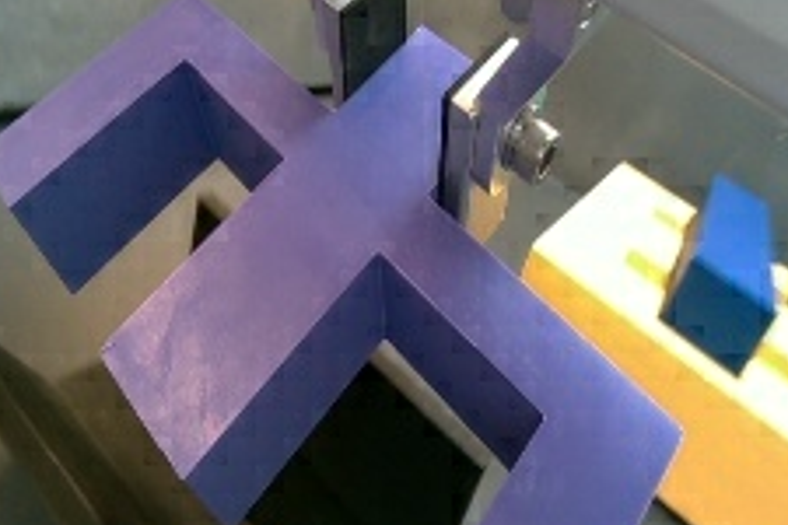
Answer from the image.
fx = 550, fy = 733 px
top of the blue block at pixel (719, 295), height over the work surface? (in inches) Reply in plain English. Measured up from the work surface, the highest point of the blue block at pixel (719, 295) is at 3.2 inches.
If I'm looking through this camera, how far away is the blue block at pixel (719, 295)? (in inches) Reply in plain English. The camera's distance to the blue block at pixel (719, 295) comes out to 9.2 inches.
